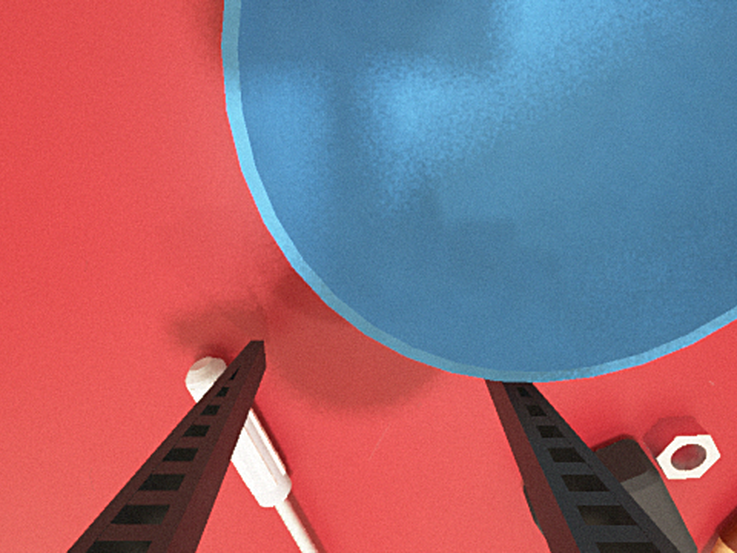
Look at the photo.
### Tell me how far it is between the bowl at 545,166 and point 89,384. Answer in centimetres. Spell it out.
seventeen centimetres

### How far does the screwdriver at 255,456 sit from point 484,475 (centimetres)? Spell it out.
nine centimetres

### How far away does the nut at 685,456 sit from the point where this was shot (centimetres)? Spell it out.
seventeen centimetres

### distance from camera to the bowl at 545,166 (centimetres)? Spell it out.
thirteen centimetres

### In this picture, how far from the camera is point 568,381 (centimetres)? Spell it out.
seventeen centimetres

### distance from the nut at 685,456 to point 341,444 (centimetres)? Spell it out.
thirteen centimetres

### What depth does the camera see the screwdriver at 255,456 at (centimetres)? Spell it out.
seventeen centimetres

